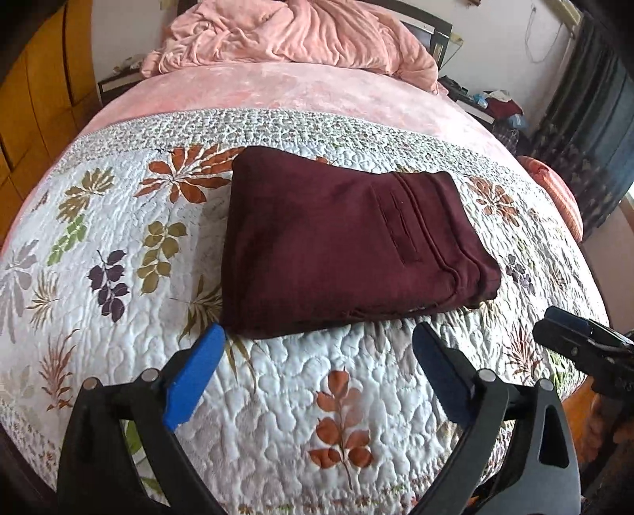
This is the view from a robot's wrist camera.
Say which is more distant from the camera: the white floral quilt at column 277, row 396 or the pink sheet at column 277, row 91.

pink sheet

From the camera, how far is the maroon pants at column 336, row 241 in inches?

8.3

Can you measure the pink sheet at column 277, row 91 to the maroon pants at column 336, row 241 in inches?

23.4

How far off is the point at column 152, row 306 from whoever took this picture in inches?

7.9

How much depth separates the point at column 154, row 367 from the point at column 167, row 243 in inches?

2.8

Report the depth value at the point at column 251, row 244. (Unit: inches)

7.8

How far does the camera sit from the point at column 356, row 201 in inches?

9.8

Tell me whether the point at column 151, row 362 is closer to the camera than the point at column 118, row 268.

yep

